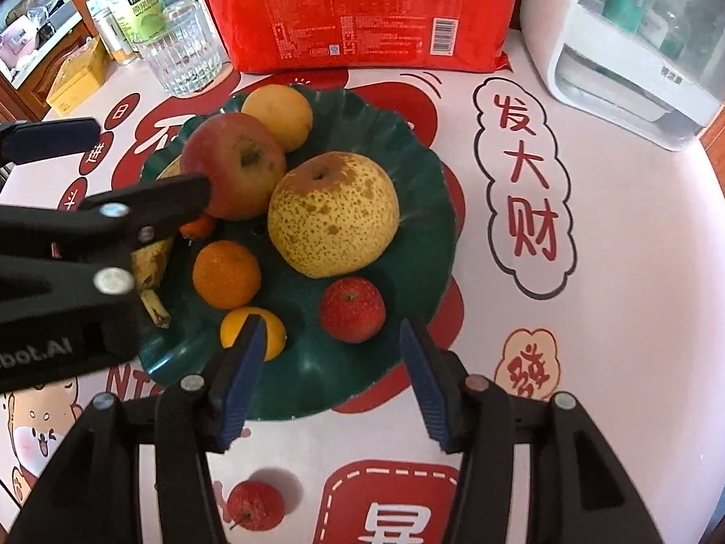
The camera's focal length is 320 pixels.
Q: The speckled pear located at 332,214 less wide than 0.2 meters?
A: yep
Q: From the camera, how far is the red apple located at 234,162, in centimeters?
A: 15.6 centimeters
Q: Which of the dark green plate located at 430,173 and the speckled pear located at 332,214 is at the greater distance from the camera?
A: the dark green plate
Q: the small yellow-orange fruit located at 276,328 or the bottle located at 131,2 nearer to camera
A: the small yellow-orange fruit
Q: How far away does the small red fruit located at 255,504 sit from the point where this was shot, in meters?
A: 0.117 meters
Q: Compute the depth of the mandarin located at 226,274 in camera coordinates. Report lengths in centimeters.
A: 15.8 centimeters
